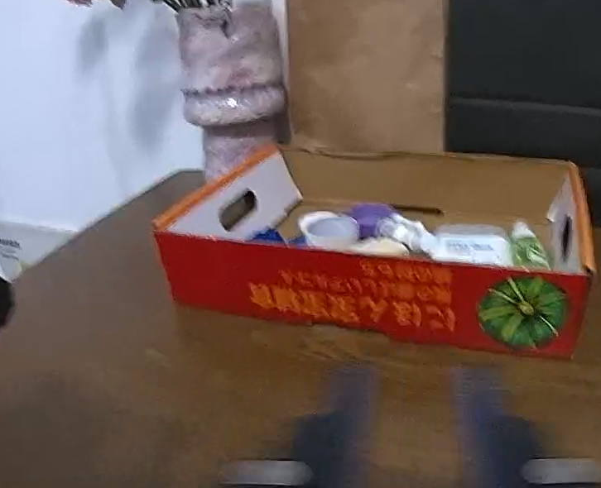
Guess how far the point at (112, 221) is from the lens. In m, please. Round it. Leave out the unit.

0.62

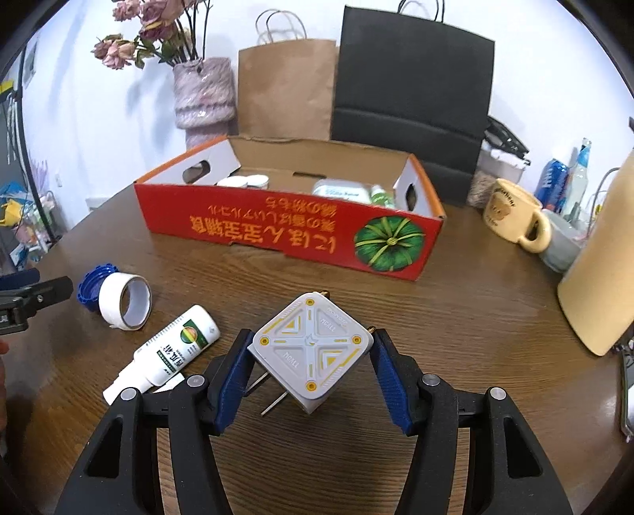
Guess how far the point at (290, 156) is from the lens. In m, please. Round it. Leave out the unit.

0.38

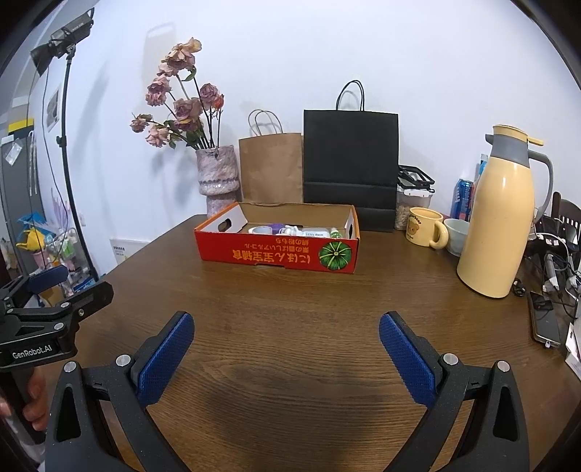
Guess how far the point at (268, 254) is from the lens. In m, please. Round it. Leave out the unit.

0.41

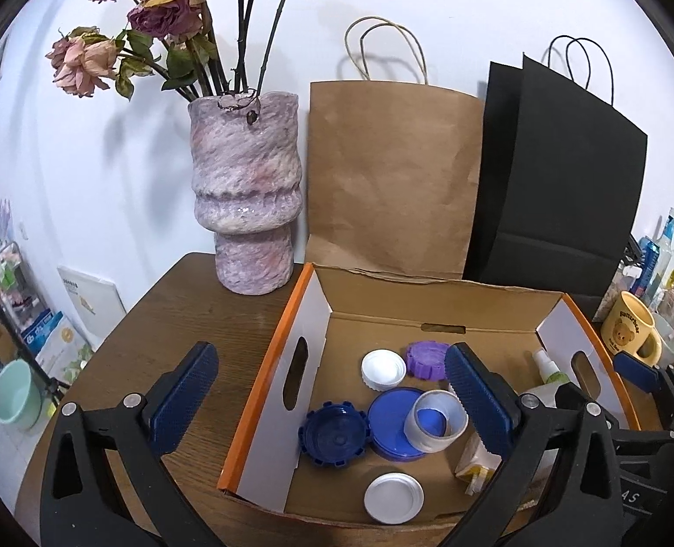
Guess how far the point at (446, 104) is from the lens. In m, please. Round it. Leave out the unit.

0.23

